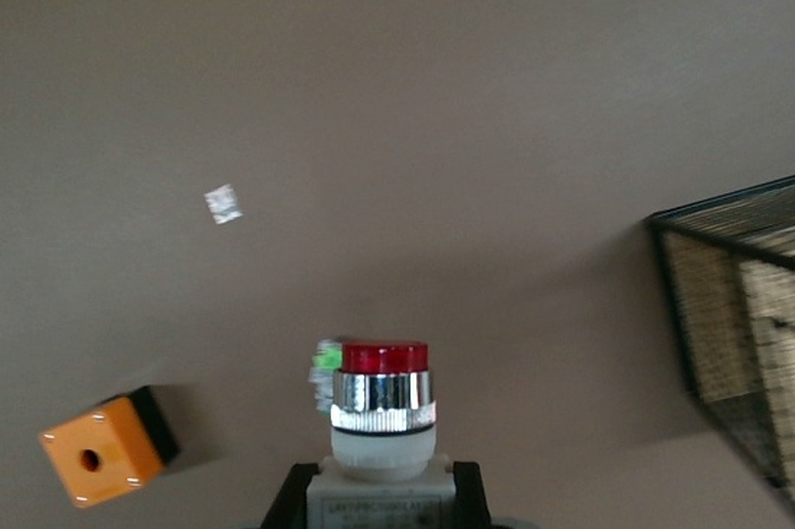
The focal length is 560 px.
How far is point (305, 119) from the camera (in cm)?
46.9
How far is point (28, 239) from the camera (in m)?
0.528
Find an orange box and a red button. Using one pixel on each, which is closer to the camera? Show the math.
Orange box: pixel (106, 453), depth ≈ 48.5 cm
Red button: pixel (363, 356), depth ≈ 15.1 cm
Depths: 15.1 < 48.5
Closer to the camera: red button
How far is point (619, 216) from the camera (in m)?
0.448
